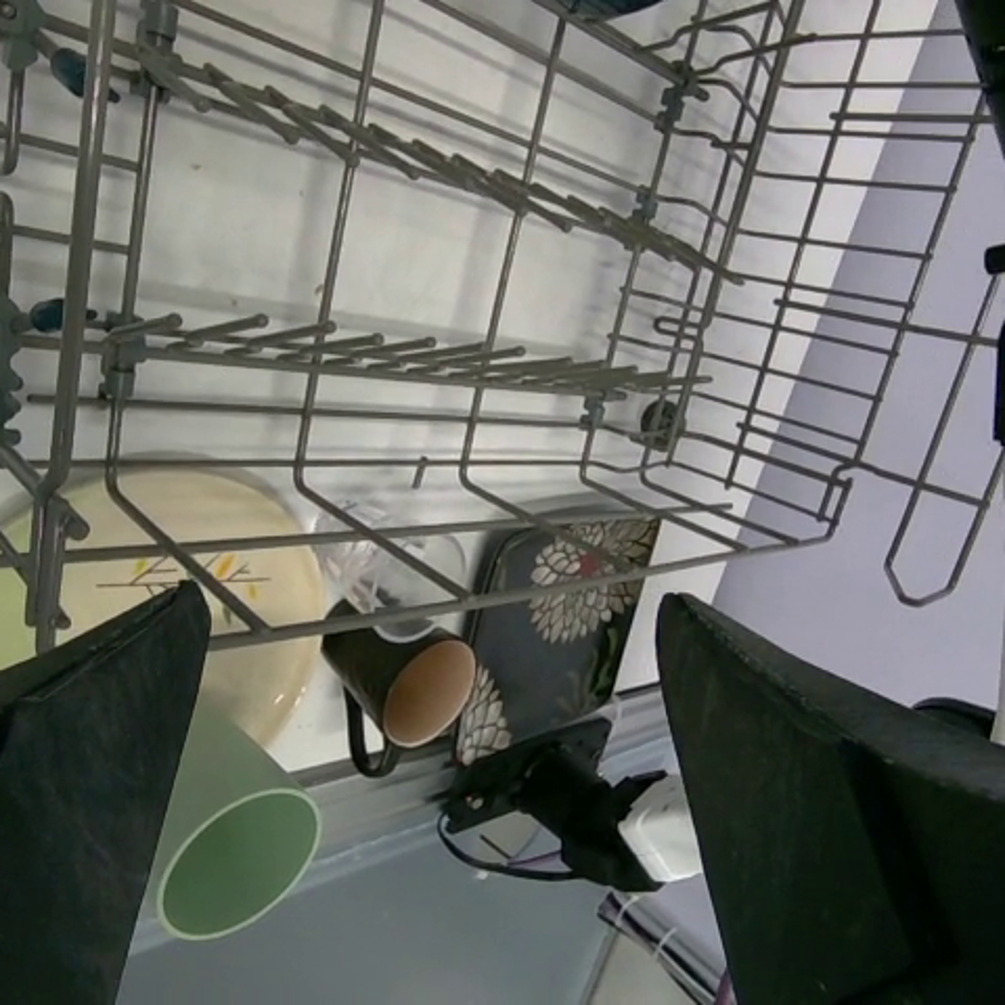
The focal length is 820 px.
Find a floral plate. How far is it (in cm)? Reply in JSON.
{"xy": [551, 650], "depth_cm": 65.9}
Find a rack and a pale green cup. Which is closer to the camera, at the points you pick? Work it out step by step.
Rack: at (738, 126), depth ≈ 55.0 cm
Pale green cup: at (239, 838), depth ≈ 39.4 cm
Compare the depths: 39.4 < 55.0
Closer to the camera: pale green cup
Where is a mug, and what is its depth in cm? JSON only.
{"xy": [411, 685], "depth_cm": 44.9}
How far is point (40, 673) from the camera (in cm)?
10.1
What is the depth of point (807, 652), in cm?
83.7
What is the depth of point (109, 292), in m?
0.34
